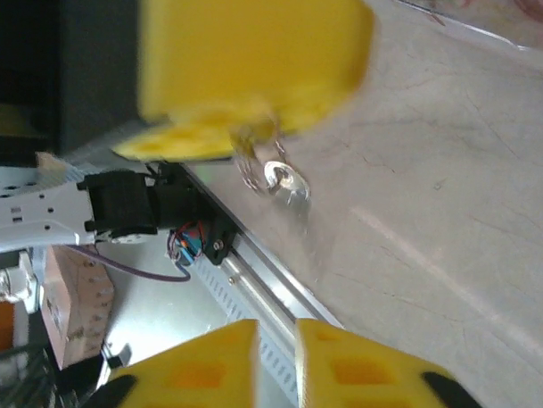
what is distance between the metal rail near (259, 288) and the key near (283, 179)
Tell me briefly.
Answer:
Around 13.8 centimetres.
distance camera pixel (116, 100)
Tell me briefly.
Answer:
Somewhere near 6.7 centimetres.
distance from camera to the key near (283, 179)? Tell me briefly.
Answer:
Roughly 38.2 centimetres.
